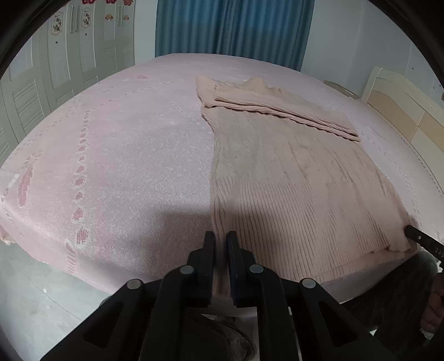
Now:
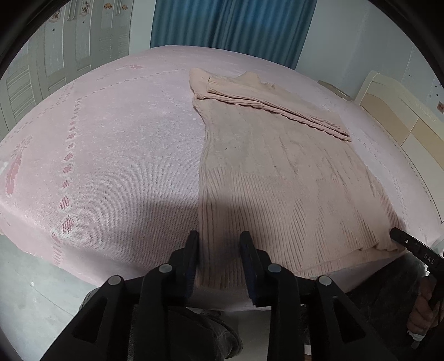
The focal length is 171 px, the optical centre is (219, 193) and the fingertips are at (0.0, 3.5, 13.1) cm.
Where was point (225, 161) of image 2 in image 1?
[235, 170]
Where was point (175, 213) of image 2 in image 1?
[188, 222]
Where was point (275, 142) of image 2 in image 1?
[284, 147]
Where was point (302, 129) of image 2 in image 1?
[310, 133]
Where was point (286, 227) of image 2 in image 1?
[297, 233]
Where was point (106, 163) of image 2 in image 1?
[118, 175]
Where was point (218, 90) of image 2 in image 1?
[225, 98]
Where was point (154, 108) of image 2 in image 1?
[163, 119]
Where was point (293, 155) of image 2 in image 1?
[302, 160]
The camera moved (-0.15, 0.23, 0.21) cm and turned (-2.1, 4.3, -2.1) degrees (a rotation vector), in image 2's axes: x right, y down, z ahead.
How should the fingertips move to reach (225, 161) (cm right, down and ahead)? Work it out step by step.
Match in image 1: (235, 170)
Lens distortion: small
Without the rotation = (235, 170) rotated by (2.1, -4.3, 2.1) degrees = (223, 164)
Shift in y = 164 - 161 = 3 px, too small to triangulate
Depth: about 17.6 cm
Right of the camera = (x - centre x) * depth / focal length = (225 - 219) * 17.6 / 171 = 0.6 cm
Down from the camera = (y - centre y) * depth / focal length = (161 - 193) * 17.6 / 171 = -3.3 cm
From the fingertips = (right, down, depth) - fingertips = (0.6, -3.3, 17.6) - (0.0, 3.5, 13.1) = (0.6, -6.8, 4.5) cm
Between the fingers? no
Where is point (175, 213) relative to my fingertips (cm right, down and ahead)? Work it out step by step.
Match in image 1: (188, 222)
Lens distortion: small
Without the rotation = (188, 222) rotated by (2.1, -4.3, 2.1) degrees = (174, 215)
Shift in y = 215 - 213 = 2 px, too small to triangulate
Depth: about 13.6 cm
Right of the camera = (x - centre x) * depth / focal length = (175 - 219) * 13.6 / 171 = -3.5 cm
Down from the camera = (y - centre y) * depth / focal length = (213 - 193) * 13.6 / 171 = 1.6 cm
From the fingertips = (right, down, depth) - fingertips = (-3.5, 1.6, 13.6) - (0.0, 3.5, 13.1) = (-3.5, -1.9, 0.5) cm
Between the fingers? maybe
